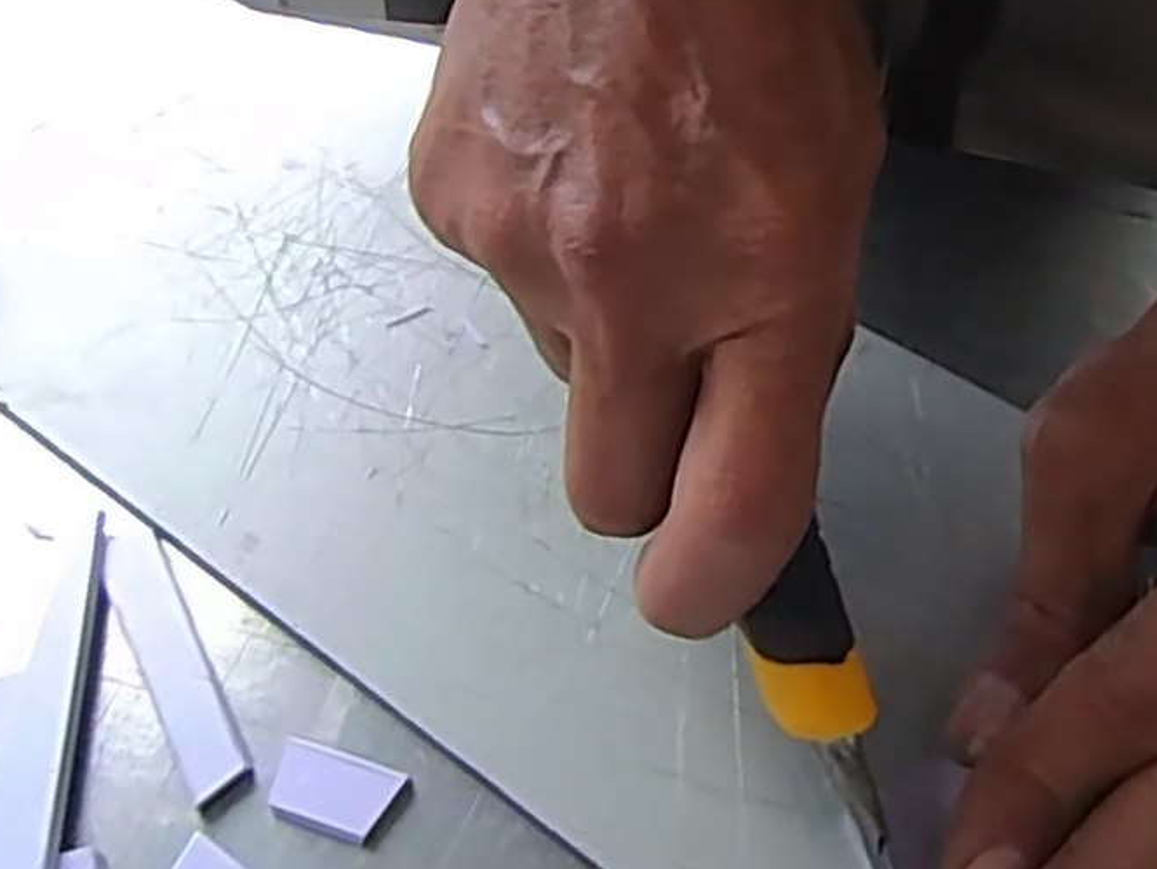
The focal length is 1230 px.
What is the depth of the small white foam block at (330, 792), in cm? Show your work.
Opposite edges: (274, 771), (391, 812)
Actual span ≈ 2.3 cm
Span in the image = sqrt((391 - 274)^2 + (812 - 771)^2) = 124 px
Distance = focal length * actual span / span in the image = 1230 * 2.3 / 124 = 22.8 cm
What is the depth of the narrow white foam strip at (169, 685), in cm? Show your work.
Opposite edges: (120, 533), (226, 795)
Actual span ≈ 5.5 cm
Span in the image = sqrt((226 - 120)^2 + (795 - 533)^2) = 283 px
Distance = focal length * actual span / span in the image = 1230 * 5.5 / 283 = 23.9 cm
